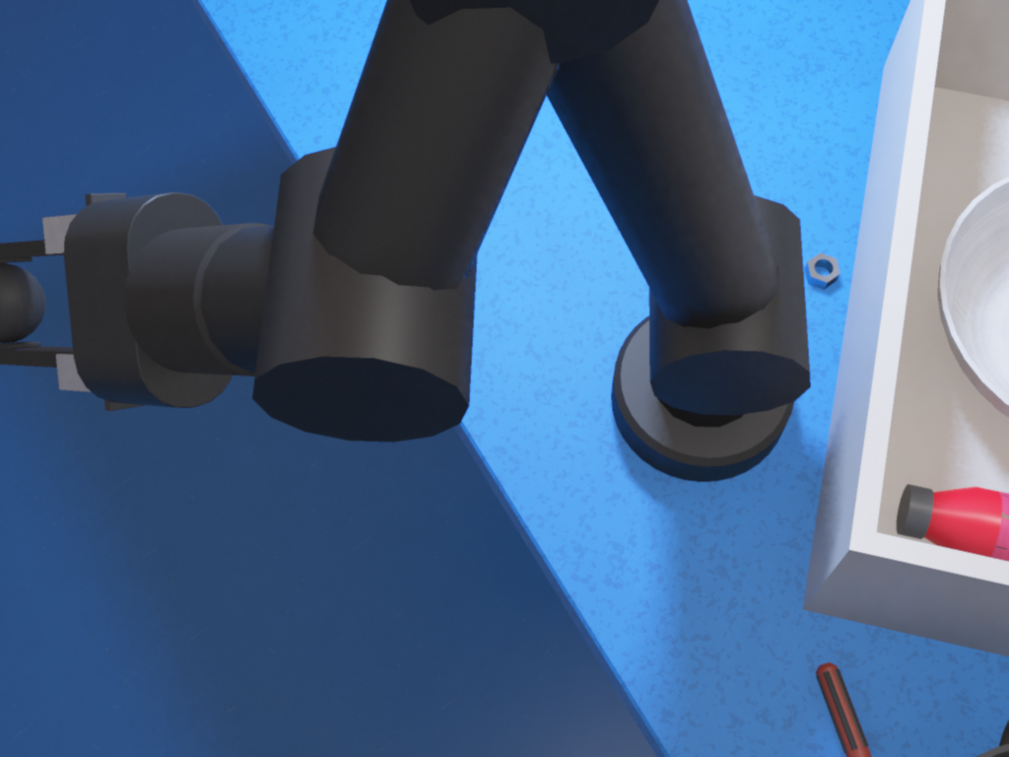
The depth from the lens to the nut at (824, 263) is 84.9 centimetres.
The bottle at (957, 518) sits 73.8 centimetres from the camera.
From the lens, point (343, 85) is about 91.8 centimetres away.
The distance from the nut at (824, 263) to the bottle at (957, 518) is 19.6 centimetres.
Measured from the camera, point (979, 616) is 69.5 centimetres away.
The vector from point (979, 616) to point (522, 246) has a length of 36.4 centimetres.
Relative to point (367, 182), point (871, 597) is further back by 24.8 centimetres.
